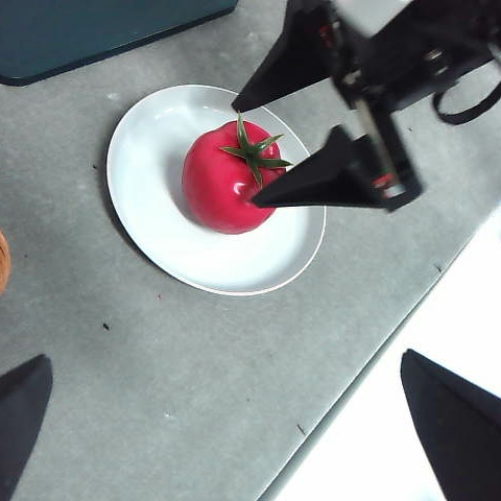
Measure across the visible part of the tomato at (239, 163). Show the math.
Physical size ≈ 8.6 cm
Endpoints: (208, 227), (258, 126)
Size in pixels = √((258 - 208)² + (227 - 126)²) = 113 px
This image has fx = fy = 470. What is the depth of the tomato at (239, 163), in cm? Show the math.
Depth = focal length × physical size / size in pixels = 470 × 8.6 / 113 = 35.8 cm
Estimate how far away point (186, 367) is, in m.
0.333
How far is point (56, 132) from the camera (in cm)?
35.9
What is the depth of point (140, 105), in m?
0.379
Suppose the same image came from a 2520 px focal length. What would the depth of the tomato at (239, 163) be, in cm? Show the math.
Depth = focal length × physical size / size in pixels = 2520 × 8.6 / 113 = 191.8 cm
